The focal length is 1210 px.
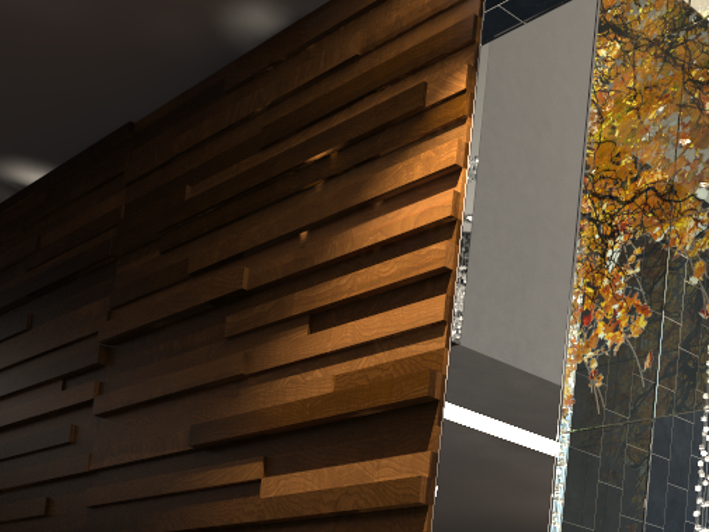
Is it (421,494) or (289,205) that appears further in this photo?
(289,205)

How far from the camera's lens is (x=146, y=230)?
318 centimetres

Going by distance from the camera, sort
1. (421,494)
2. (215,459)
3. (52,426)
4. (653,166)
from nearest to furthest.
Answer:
(421,494) < (215,459) < (52,426) < (653,166)

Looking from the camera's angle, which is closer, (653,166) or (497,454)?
(497,454)

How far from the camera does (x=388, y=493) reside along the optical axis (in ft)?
7.02

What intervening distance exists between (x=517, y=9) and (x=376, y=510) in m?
0.96

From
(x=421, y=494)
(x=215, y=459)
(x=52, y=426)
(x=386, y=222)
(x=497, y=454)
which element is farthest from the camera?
(x=52, y=426)

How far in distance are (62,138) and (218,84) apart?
66 cm

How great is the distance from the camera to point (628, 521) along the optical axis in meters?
3.27

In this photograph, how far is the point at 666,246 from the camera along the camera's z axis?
3523 mm

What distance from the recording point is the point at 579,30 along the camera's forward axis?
2591 millimetres

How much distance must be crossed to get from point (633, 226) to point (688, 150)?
0.80 feet

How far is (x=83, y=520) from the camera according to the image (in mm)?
3080

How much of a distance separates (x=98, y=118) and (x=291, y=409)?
1.30 m

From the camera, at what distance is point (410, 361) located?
7.37 feet

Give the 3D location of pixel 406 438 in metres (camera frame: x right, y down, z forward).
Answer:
(0.09, 0.30, 2.19)

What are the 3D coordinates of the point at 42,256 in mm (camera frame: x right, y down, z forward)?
(-891, -17, 3695)

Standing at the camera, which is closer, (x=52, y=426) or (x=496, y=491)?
(x=496, y=491)

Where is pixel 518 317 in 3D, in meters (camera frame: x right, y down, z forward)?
(0.30, 0.09, 2.32)

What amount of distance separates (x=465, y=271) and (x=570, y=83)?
50cm

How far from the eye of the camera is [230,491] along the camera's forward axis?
2.58m

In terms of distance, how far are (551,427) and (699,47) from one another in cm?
173

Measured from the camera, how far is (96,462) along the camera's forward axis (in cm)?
308
